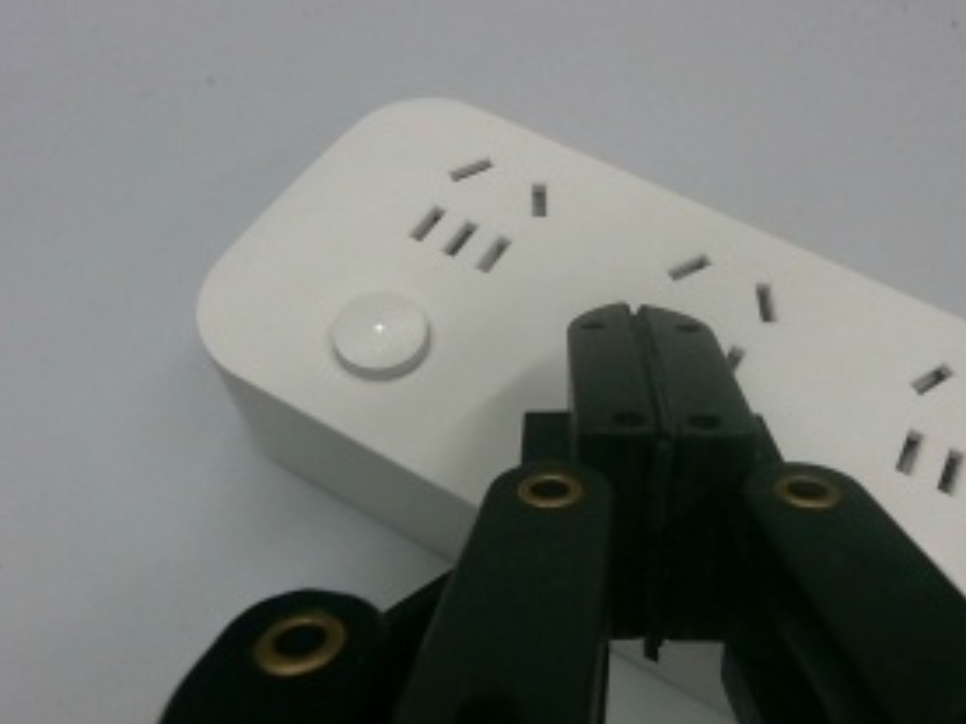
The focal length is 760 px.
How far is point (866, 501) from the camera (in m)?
0.077
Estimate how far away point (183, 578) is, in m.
0.129
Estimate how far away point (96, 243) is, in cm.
16.2
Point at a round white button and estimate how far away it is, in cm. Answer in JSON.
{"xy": [383, 334], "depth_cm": 11.6}
